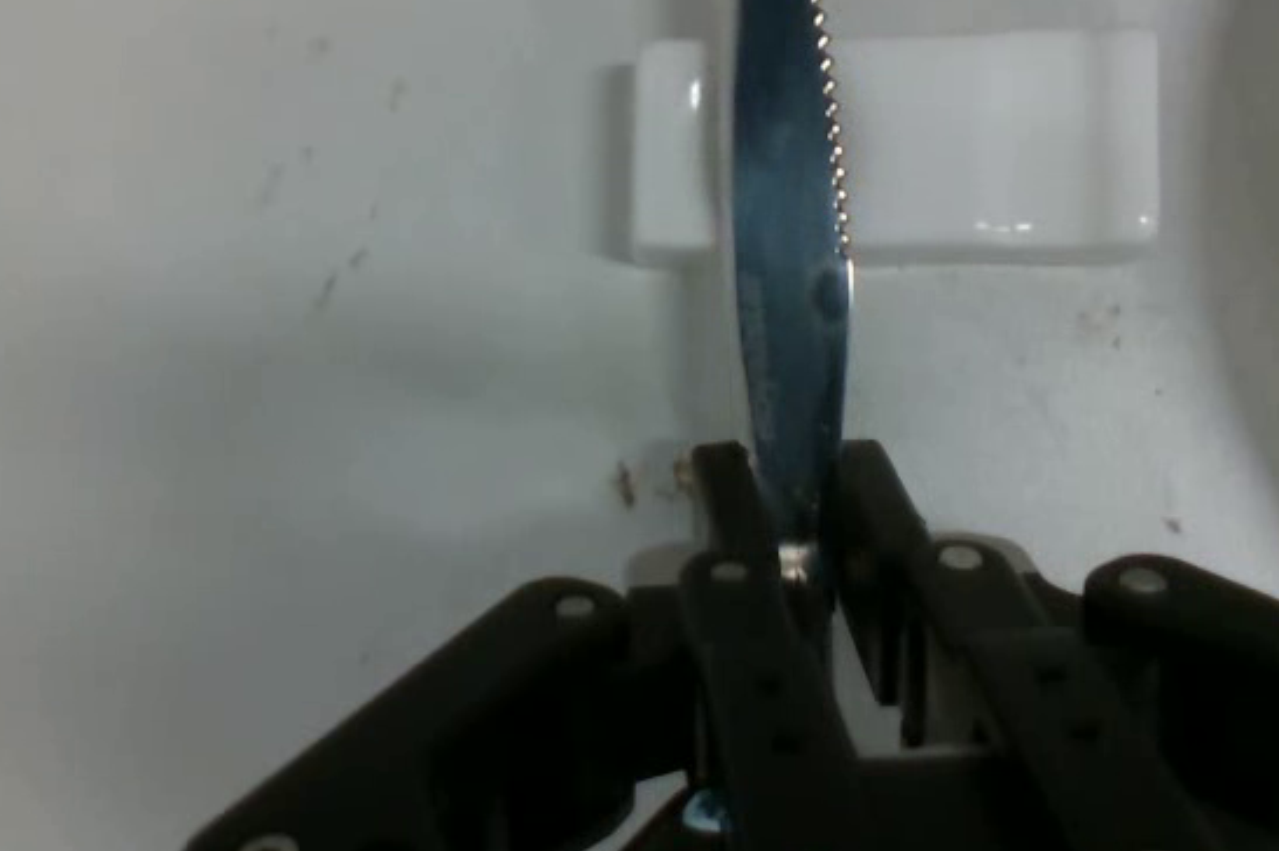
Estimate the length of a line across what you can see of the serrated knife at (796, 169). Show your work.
Physical size: about 1.4 cm
Opposite edges: (730, 173), (840, 167)
Size in the image = sqrt((840 - 730)^2 + (173 - 167)^2) = 110 px
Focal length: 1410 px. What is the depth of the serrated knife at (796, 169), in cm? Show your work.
Depth = focal length * physical size / size in the image = 1410 * 1.4 / 110 = 17.9 cm
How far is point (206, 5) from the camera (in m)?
0.230
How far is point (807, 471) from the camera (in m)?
0.189
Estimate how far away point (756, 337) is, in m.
0.187
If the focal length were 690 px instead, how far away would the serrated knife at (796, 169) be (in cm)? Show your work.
Depth = focal length * physical size / size in the image = 690 * 1.4 / 110 = 8.8 cm
